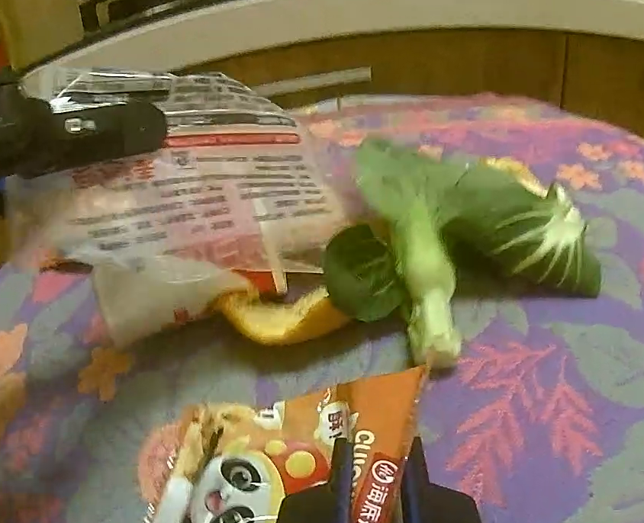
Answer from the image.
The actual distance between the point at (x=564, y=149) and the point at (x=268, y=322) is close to 24.3 cm.
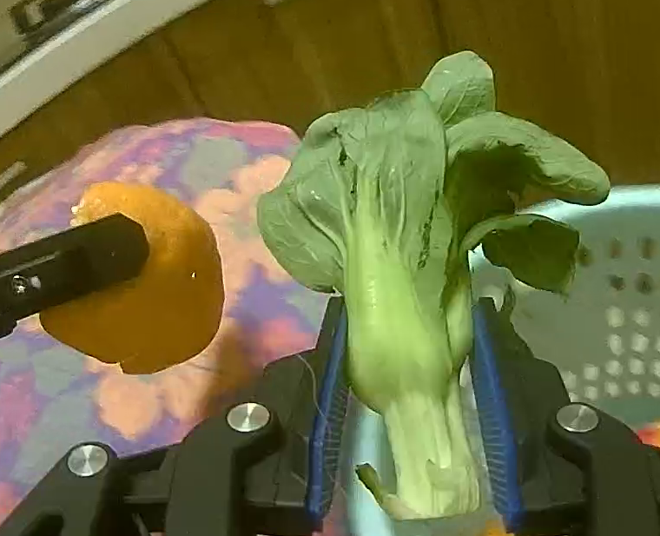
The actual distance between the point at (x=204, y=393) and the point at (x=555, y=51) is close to 68.8 cm.
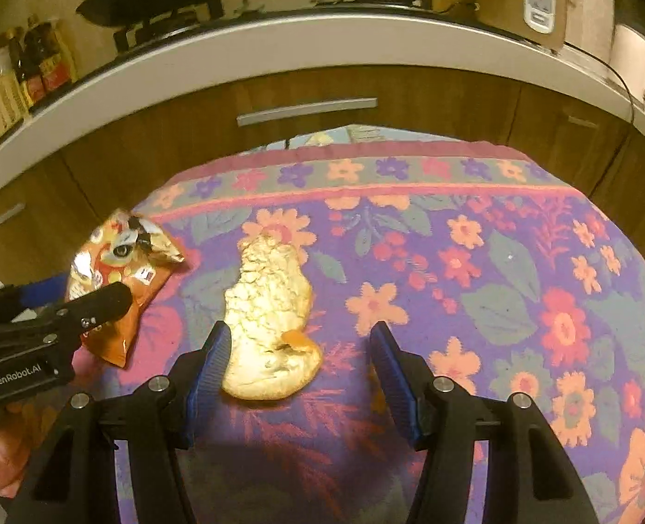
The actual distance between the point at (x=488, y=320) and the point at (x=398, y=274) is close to 5.7 cm.
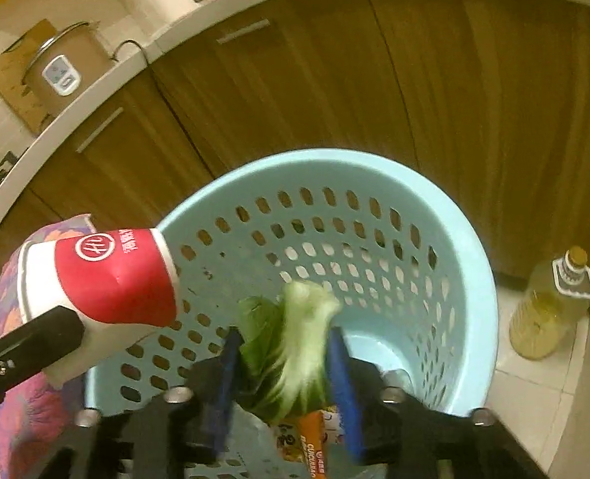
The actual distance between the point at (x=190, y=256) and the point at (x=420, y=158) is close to 45.0 cm.
